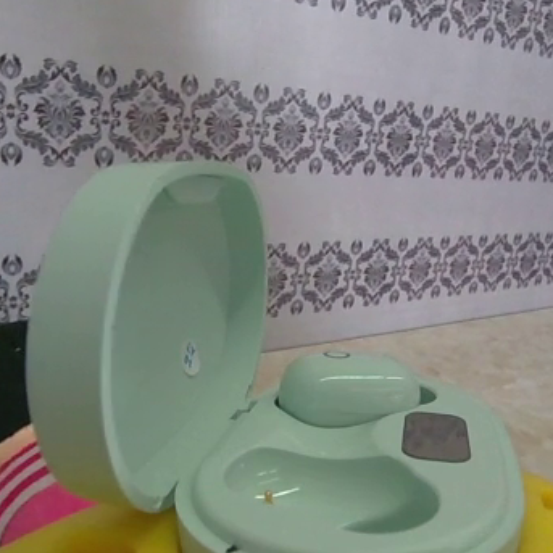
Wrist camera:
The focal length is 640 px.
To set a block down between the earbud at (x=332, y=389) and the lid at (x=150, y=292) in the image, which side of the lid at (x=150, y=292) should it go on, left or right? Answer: right
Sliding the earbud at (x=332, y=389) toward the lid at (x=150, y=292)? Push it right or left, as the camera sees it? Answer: left
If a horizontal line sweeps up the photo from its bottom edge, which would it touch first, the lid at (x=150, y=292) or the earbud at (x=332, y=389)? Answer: the earbud
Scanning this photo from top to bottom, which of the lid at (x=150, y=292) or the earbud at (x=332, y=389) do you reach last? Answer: the earbud
